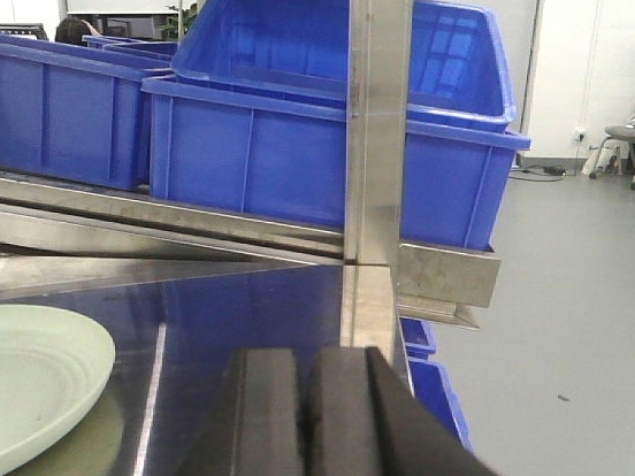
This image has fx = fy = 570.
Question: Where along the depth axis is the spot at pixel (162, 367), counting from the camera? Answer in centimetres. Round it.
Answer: Approximately 43 centimetres

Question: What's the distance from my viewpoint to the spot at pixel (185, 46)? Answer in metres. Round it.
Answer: Approximately 0.73 metres

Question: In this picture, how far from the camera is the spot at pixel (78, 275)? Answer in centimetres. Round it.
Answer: Approximately 62 centimetres

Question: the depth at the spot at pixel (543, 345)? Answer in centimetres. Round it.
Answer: Approximately 206 centimetres

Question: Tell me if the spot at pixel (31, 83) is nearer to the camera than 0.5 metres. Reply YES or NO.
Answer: NO

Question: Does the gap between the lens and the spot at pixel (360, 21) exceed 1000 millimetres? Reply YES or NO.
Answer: NO

